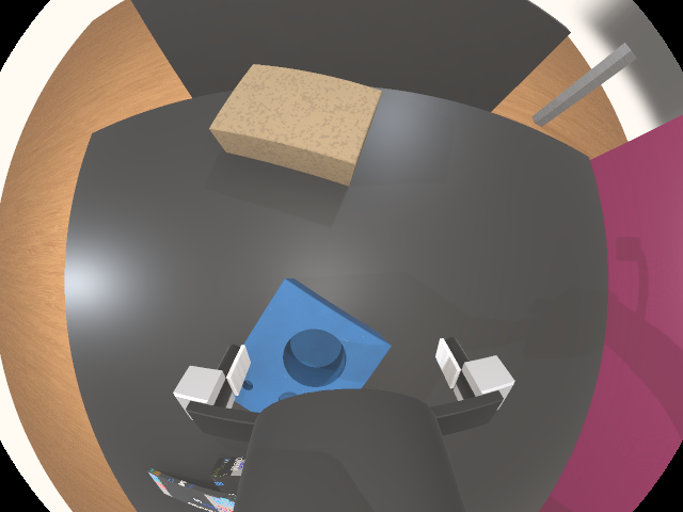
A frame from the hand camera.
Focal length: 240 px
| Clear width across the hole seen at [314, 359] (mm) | 39 |
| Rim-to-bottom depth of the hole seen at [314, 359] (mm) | 36 |
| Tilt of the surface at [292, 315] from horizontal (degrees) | 0 |
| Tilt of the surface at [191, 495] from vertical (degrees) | 78 |
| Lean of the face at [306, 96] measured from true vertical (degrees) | 90 |
